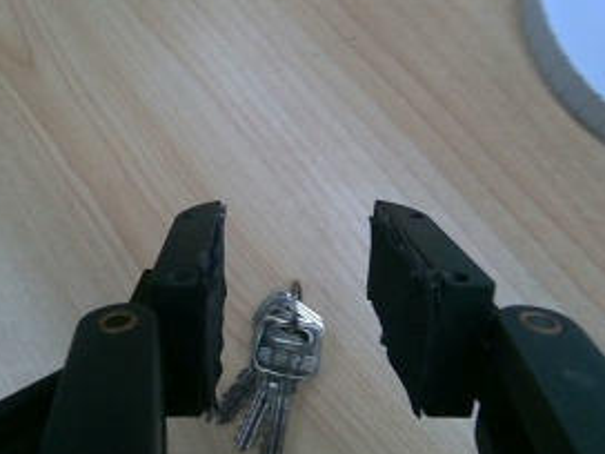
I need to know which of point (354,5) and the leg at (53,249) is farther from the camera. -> leg not visible
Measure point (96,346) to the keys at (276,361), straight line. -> 0.116 m
